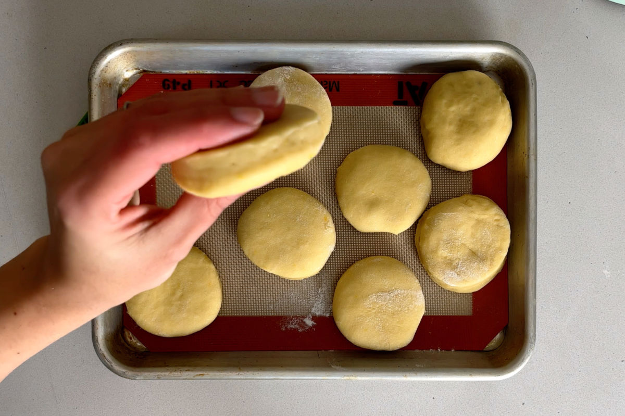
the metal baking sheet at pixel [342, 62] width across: 33.8 centimetres
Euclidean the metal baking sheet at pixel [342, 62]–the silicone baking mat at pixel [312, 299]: 18.2 centimetres
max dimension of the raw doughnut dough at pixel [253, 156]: 7.6 centimetres
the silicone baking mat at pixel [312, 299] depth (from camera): 41.4 centimetres
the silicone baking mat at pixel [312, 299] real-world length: 30.6 centimetres
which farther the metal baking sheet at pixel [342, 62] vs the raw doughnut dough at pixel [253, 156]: The metal baking sheet
